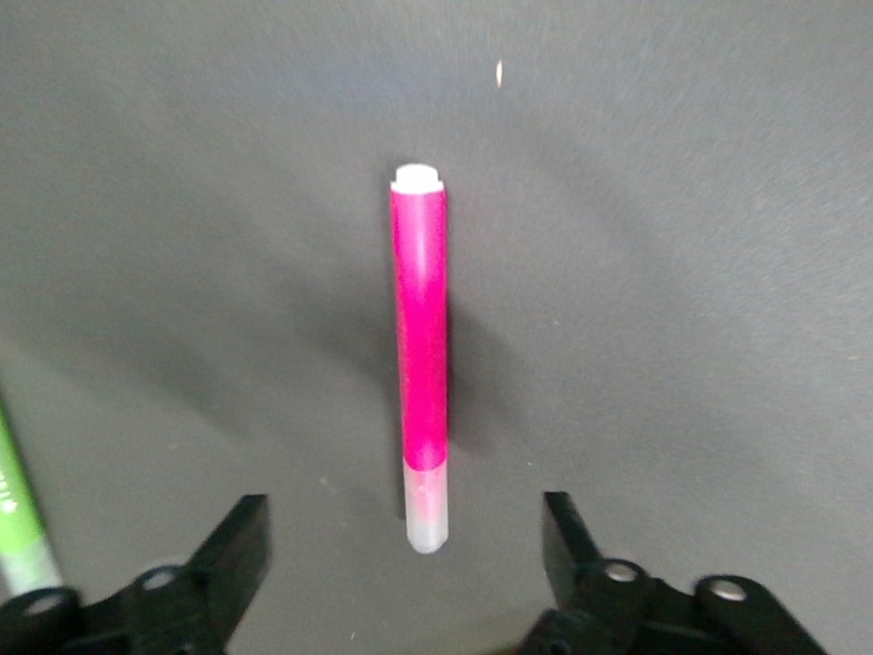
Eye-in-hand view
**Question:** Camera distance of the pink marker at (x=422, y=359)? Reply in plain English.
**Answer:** Relative to the camera, the pink marker at (x=422, y=359) sits at a depth of 16.8 centimeters.

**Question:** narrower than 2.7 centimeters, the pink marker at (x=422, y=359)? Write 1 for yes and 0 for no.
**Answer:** 1

